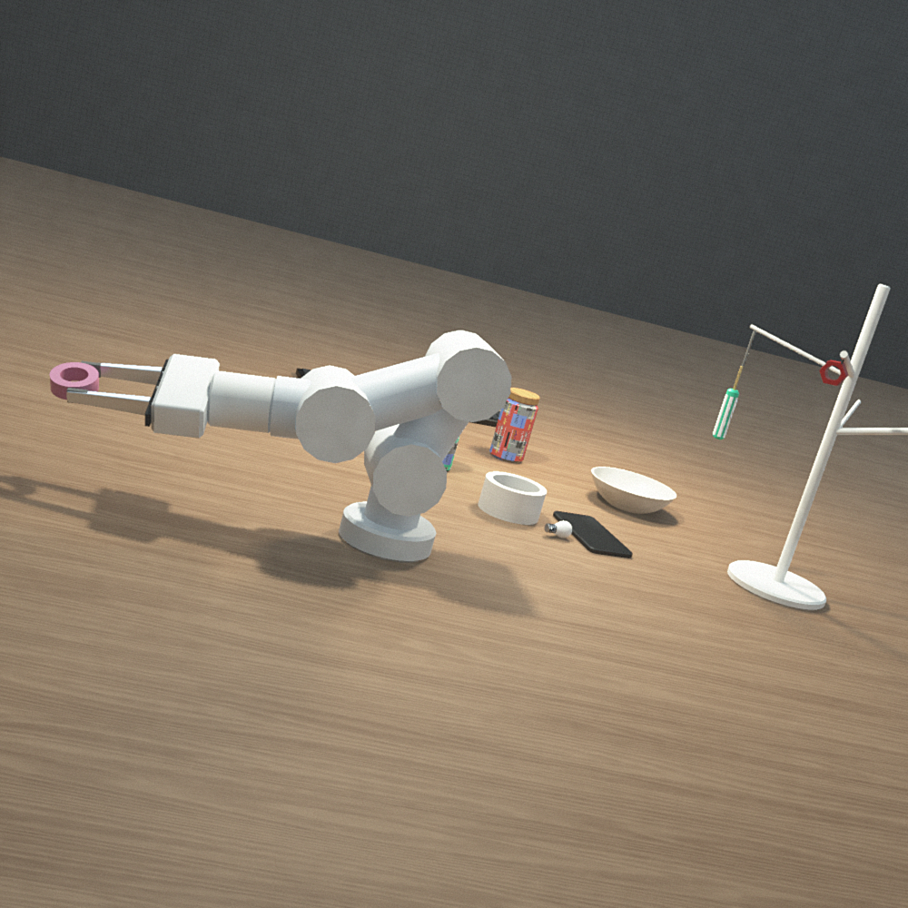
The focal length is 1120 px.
What is the true 3D distance from the nut at pixel (824,372) to the phone at pixel (594,535)? Give it in metres. Digits only.
0.41
Kindly provide the distance between the spot at pixel (825,350) and the bowl at pixel (633,486). Give it in metres. Digits only.
3.52
Say the depth of the bowl at pixel (633,486). Give it in metres. Digits only.
2.01
ok so the spot at pixel (448,468) and the nut at pixel (824,372), which one is further away from the camera in this shot
spot at pixel (448,468)
the depth at the spot at pixel (584,256)? Give it in metres. Digits only.
4.97
Estimate the distance from the camera to the spot at pixel (547,526). Give it in metres. Digits only.
1.66
Range to the phone at pixel (594,535)? Give it in metres. Digits only.
1.71
Out of the spot at pixel (406,222) and the spot at pixel (525,445), which one is the farther away?
spot at pixel (406,222)
